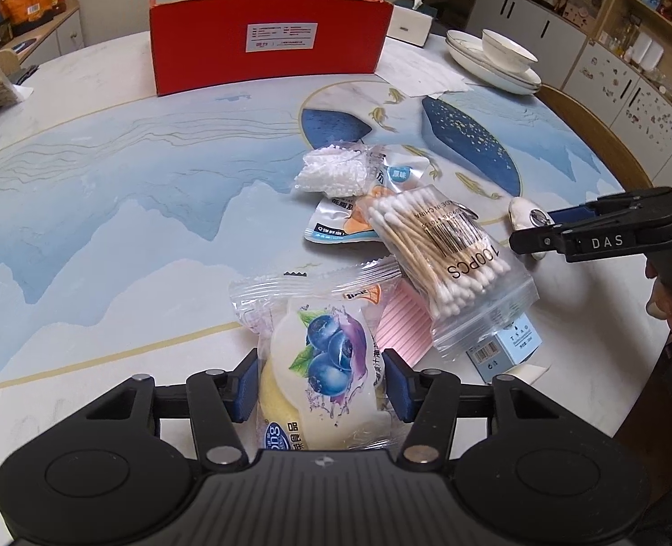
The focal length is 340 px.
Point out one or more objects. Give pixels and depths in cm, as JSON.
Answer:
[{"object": "red box", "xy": [264, 35], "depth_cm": 28.9}, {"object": "small pale-blue carton", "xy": [504, 347], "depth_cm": 16.6}, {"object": "blueberry snack packet", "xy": [327, 363], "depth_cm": 11.8}, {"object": "counter", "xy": [103, 228], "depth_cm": 19.6}]

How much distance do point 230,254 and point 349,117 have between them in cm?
20.2

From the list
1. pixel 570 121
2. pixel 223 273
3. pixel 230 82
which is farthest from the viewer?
pixel 570 121

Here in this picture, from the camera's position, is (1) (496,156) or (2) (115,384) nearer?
(2) (115,384)

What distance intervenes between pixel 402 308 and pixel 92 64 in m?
0.559

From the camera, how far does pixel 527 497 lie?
4.2 cm

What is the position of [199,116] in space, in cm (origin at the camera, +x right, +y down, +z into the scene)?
(-13.1, -15.3, 28.1)

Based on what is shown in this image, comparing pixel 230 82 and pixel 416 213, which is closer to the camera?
pixel 416 213

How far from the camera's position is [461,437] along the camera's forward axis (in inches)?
6.43

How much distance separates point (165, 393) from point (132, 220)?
16.6cm

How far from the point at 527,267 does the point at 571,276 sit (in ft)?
0.194

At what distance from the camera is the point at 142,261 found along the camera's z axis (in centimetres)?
18.9

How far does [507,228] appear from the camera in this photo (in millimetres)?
270

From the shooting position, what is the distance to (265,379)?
0.122 metres

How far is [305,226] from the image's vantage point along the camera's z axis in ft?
0.744

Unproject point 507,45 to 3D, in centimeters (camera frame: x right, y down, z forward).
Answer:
(33.2, -43.3, 47.0)

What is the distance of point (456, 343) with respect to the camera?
0.520 ft

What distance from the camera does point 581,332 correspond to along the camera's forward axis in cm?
22.4
